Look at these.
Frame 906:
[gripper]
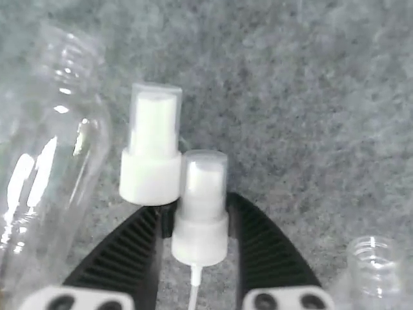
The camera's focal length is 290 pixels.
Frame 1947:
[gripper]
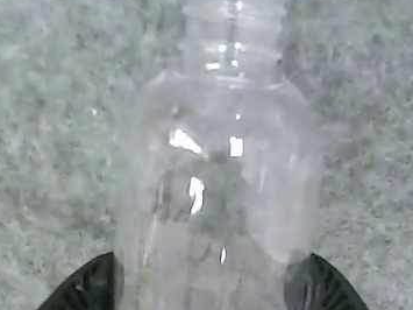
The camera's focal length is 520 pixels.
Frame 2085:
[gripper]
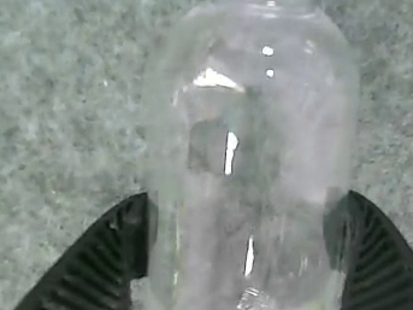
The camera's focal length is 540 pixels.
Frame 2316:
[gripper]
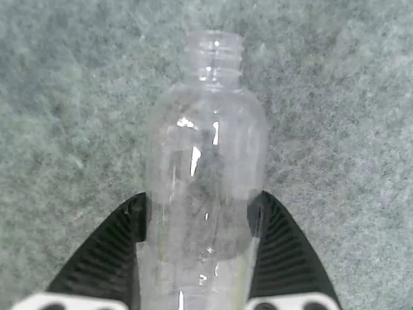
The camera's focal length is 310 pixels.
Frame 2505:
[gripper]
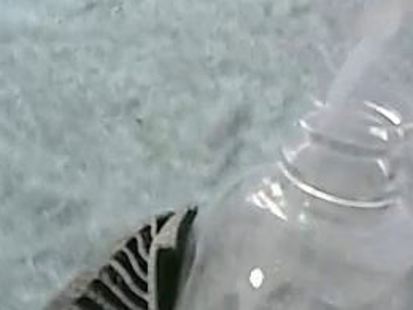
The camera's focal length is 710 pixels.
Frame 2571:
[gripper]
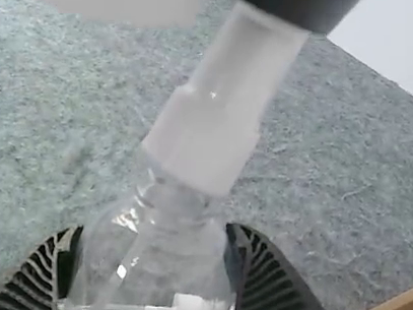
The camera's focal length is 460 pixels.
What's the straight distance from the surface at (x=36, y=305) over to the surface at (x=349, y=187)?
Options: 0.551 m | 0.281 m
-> 0.281 m
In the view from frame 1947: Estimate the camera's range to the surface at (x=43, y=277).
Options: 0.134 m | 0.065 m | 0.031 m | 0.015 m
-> 0.134 m
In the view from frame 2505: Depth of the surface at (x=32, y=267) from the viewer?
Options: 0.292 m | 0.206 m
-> 0.292 m
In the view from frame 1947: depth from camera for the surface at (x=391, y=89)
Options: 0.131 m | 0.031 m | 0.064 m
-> 0.131 m
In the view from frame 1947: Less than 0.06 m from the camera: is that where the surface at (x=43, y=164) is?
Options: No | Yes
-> No
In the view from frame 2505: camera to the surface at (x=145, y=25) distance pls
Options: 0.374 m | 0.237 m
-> 0.374 m
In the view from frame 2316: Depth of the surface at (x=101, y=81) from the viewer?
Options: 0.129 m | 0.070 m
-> 0.129 m
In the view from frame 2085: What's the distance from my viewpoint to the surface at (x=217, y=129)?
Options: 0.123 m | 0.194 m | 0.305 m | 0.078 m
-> 0.123 m
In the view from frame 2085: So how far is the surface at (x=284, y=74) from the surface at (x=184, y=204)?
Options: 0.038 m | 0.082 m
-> 0.038 m
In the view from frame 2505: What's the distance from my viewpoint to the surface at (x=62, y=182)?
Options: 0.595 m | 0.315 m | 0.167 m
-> 0.315 m
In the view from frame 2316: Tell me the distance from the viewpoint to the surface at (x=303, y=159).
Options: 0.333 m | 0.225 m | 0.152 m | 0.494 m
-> 0.152 m
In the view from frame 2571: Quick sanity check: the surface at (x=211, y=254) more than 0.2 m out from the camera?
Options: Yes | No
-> No
